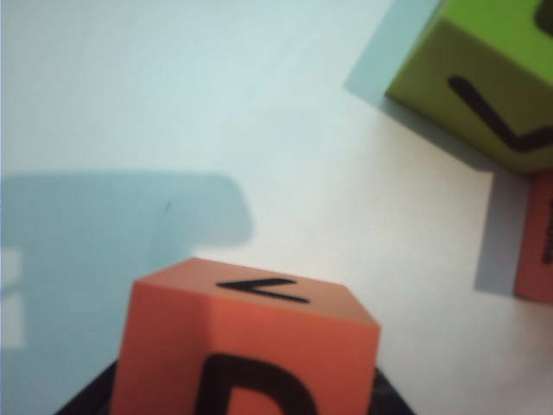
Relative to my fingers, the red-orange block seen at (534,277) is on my right.
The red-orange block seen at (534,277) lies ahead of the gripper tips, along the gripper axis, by 3 centimeters.
